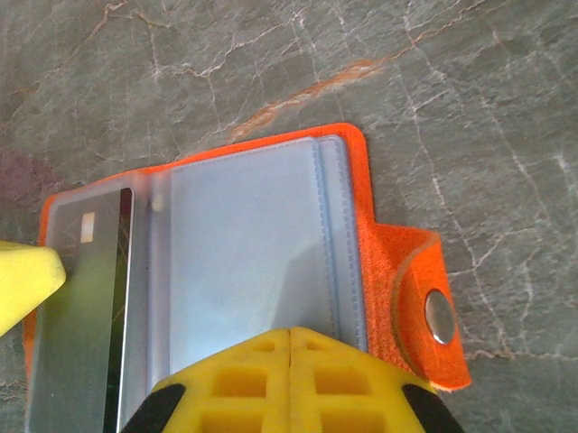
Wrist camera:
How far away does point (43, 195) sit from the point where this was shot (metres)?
0.163 metres.
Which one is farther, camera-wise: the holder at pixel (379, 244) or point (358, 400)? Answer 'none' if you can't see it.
The holder at pixel (379, 244).
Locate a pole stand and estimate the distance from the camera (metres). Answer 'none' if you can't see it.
none
